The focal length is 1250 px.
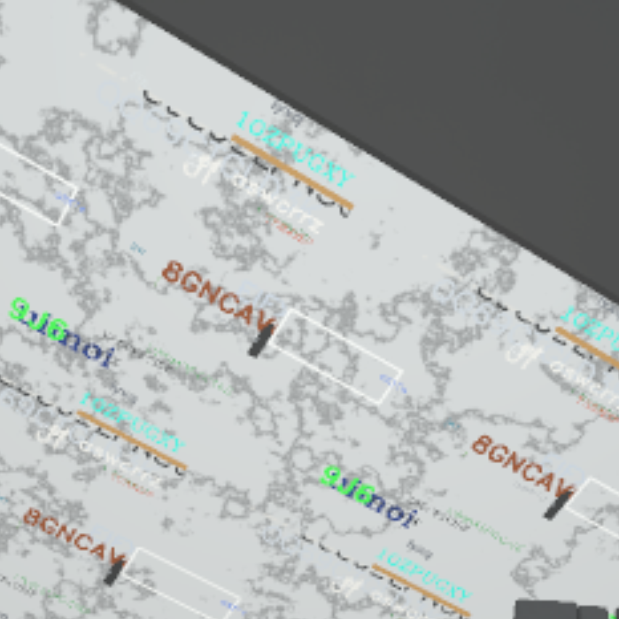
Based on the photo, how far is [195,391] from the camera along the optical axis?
42.97 inches

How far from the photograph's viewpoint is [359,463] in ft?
3.609

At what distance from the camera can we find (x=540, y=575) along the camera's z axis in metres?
1.127

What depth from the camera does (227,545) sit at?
1.165 meters

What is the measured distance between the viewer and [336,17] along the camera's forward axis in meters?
0.169
